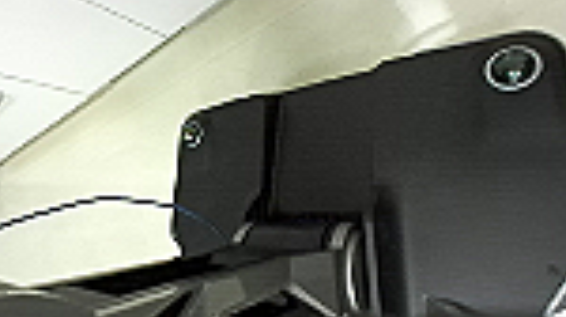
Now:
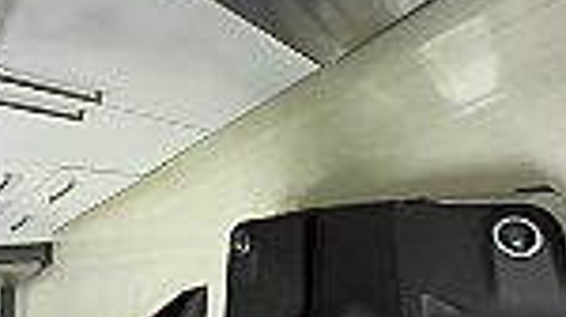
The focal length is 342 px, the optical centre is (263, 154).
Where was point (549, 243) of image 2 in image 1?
[549, 68]
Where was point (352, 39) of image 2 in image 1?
out of view
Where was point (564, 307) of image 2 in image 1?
[562, 138]
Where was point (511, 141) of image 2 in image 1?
[494, 19]
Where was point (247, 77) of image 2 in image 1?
out of view
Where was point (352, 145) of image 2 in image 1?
[321, 40]
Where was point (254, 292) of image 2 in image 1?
[206, 184]
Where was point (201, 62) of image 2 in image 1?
out of view
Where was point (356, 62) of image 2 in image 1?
out of view
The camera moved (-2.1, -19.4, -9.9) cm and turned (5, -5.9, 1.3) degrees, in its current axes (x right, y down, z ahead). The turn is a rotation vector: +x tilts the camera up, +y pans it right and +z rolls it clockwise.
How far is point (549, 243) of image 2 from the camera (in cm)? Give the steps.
Same point in image 1: (549, 68)
Lens distortion: small
Without the rotation = (549, 68) rotated by (-5, 5.9, -1.3) degrees = (606, 85)
Shift in y = 85 - 243 = -158 px
Pixels from centre = 85 - 154 = -69 px
Depth = (focal length × move down - pixels from centre × move ahead) / shift = (342 × (-19.4) - (-69) × (-9.9)) / (-158) = (-6634.8 - 683.1) / (-158) = -7317.9 / (-158) = 46.3 cm
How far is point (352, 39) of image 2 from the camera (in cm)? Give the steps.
Same point in image 1: out of view, so can't triangulate
Estimated depth ≈ 88.1 cm
